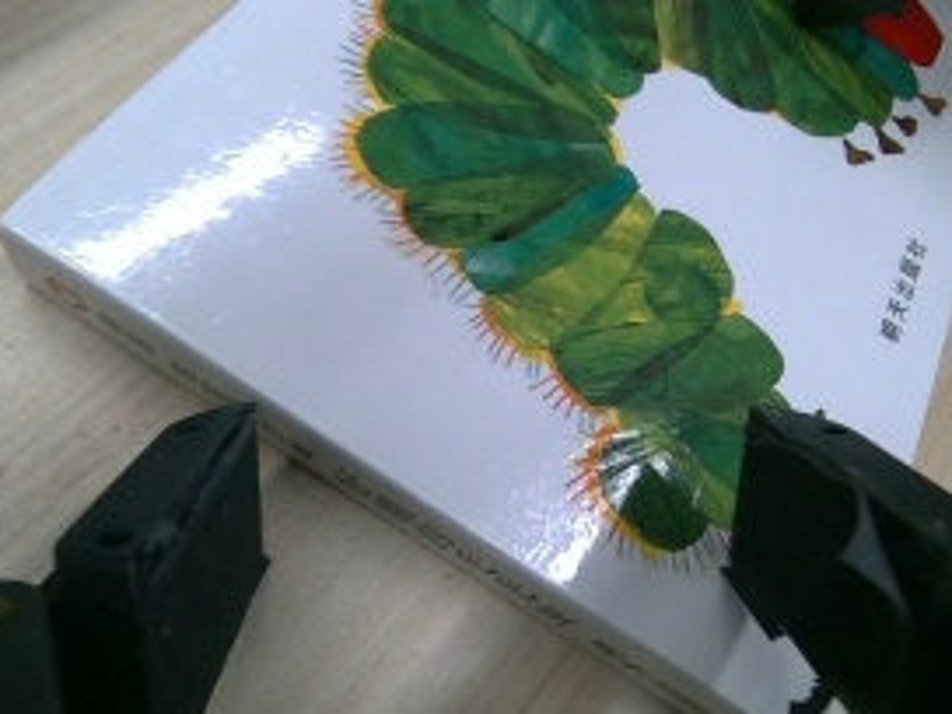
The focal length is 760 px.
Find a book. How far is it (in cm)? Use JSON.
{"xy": [502, 232], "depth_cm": 11.5}
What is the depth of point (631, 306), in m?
0.116
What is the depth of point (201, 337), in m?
0.098
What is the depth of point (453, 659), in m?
0.108
